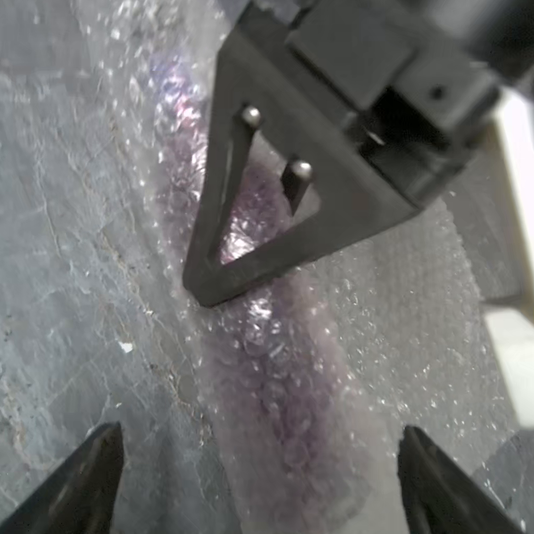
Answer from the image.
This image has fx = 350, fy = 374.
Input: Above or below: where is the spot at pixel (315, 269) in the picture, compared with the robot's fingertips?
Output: above
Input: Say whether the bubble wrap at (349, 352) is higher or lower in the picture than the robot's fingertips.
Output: higher
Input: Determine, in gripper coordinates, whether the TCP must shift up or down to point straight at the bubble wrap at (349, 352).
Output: down
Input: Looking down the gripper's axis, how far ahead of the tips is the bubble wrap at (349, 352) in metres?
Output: 0.099
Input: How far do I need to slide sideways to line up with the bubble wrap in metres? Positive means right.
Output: 0.047
